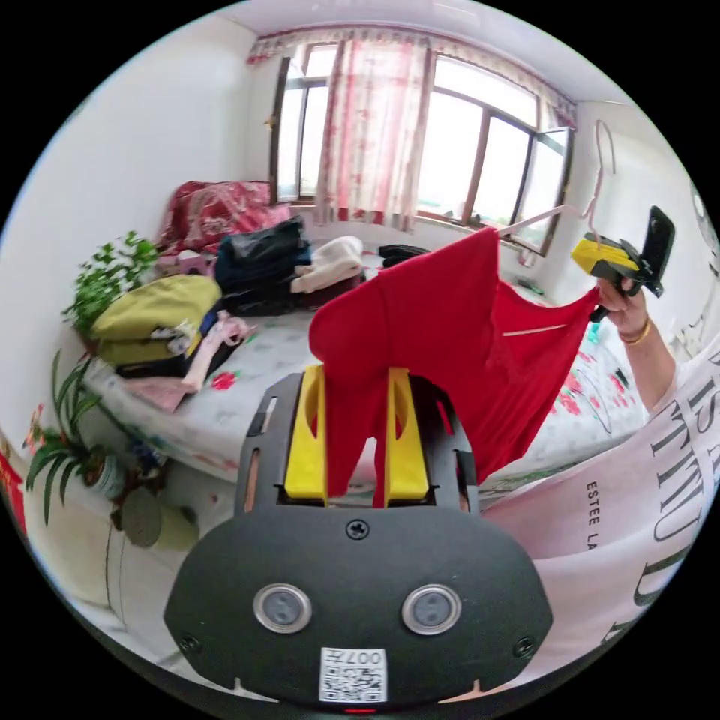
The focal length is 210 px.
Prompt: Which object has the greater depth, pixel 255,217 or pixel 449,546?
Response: Pixel 255,217.

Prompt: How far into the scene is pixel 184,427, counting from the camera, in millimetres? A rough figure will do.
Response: 417 mm.

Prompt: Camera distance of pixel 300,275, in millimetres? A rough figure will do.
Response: 774 mm.

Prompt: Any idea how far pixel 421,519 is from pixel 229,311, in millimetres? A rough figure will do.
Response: 940 mm.

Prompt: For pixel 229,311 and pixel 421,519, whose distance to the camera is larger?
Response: Pixel 229,311.

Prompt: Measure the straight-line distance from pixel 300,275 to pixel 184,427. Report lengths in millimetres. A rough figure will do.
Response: 666 mm.

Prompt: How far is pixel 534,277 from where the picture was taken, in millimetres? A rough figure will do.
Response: 1845 mm.

